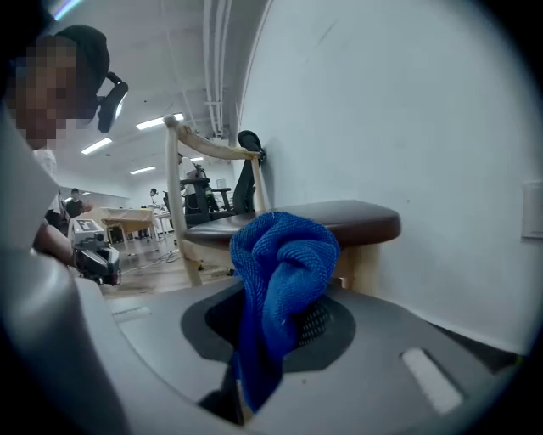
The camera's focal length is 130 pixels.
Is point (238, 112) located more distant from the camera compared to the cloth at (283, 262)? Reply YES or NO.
YES

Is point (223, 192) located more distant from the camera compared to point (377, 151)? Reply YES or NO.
YES

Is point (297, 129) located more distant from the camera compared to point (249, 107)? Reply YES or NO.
NO

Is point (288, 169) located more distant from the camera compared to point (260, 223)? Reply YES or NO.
YES

